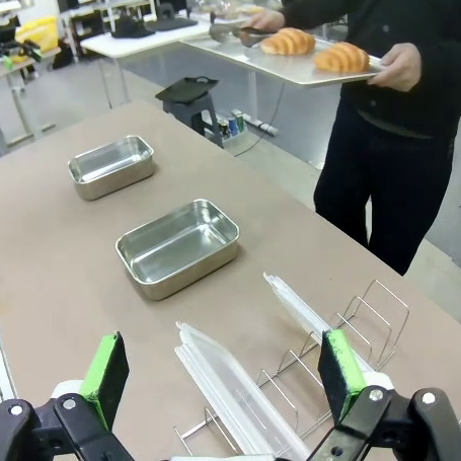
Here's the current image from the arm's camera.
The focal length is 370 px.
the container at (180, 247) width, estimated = 19 centimetres.
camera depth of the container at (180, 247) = 65 centimetres.
